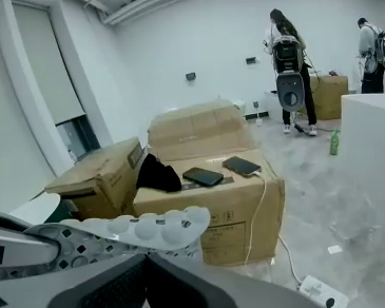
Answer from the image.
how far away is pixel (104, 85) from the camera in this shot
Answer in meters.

Estimated at 1.860 meters.

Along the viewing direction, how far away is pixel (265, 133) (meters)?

Estimated at 2.233 meters.

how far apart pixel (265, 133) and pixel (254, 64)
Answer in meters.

It's about 1.368 meters.

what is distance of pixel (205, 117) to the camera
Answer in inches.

Roughly 34.9 inches from the viewpoint.

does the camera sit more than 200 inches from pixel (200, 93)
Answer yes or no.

no

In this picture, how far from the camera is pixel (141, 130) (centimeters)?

About 271.5 centimeters.

